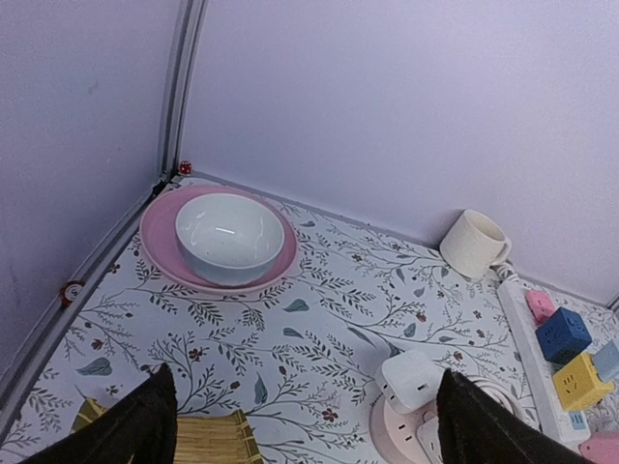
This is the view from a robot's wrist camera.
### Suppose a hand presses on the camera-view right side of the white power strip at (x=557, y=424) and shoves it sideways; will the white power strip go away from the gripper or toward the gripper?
Toward the gripper.

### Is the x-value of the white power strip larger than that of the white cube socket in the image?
Yes.

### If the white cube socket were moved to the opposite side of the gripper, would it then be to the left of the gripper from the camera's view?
Yes.

